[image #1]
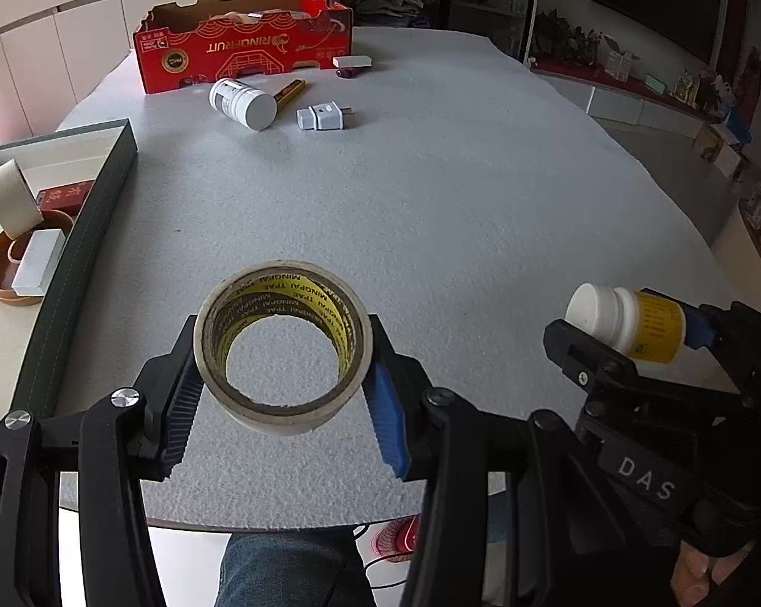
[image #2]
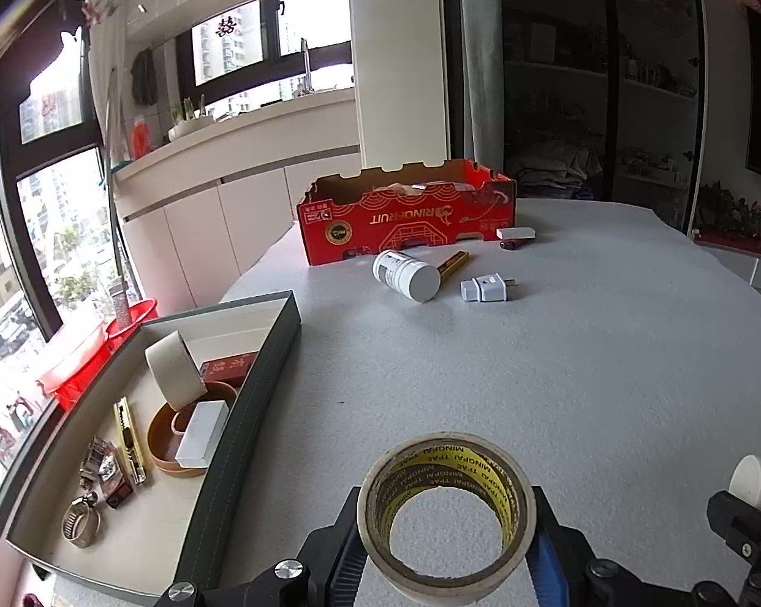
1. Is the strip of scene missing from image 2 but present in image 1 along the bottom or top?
Bottom.
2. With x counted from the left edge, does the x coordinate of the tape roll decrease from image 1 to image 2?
No.
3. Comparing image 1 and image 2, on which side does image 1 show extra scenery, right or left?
Right.
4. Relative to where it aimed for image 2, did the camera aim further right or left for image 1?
Right.
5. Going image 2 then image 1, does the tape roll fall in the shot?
No.
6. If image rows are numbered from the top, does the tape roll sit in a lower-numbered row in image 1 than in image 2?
Yes.
